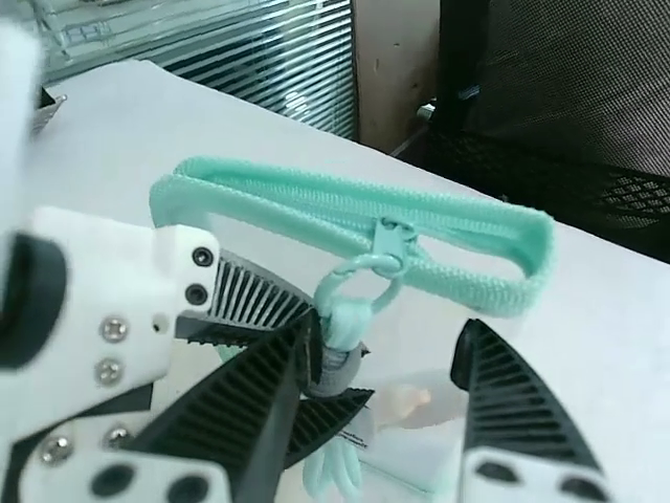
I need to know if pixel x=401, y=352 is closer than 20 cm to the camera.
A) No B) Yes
A
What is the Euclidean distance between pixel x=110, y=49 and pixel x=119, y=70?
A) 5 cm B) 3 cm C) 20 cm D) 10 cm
C
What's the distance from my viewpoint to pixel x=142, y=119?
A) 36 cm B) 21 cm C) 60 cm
C
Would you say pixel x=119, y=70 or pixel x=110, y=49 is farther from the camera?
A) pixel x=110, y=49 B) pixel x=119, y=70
A
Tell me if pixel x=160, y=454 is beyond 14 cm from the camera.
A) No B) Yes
A
